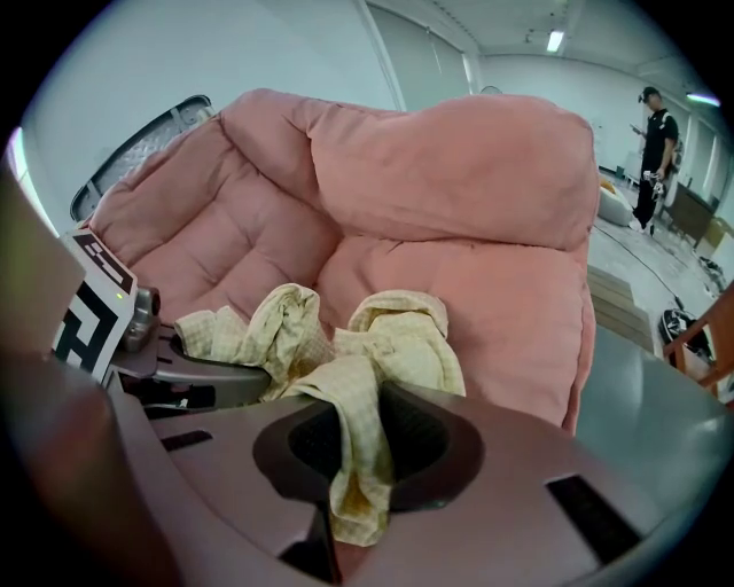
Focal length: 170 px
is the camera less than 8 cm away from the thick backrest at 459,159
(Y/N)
N
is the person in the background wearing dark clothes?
yes, they're dressed in dark clothes.
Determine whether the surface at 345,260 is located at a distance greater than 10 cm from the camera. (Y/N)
Y
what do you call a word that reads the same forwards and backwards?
it's called a palindrome, like "level".
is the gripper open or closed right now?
it looks mostly closed, with some fabric caught between its fingers.
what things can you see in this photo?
there's a pink cushioned seat, a pale yellow checked cloth, parts of a gripper with a black and white marker, and a person standing in the background.
